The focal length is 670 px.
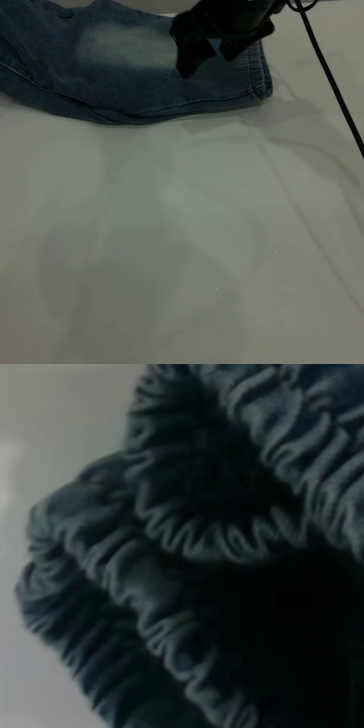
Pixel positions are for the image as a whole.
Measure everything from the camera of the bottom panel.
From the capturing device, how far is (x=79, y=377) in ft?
0.89

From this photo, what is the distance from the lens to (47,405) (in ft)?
0.88

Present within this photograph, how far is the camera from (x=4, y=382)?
26.5cm

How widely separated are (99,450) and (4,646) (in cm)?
8.8

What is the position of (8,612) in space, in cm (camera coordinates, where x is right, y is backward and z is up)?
(-7.0, -27.1, -2.7)

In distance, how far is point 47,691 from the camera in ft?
0.91

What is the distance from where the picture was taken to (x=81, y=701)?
28.0cm

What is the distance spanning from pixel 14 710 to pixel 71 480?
96mm

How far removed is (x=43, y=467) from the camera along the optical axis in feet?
0.89

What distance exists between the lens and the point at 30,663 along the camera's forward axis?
274mm

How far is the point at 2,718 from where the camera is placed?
0.27 metres

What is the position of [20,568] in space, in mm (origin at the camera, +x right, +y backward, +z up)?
(-65, -271, -9)
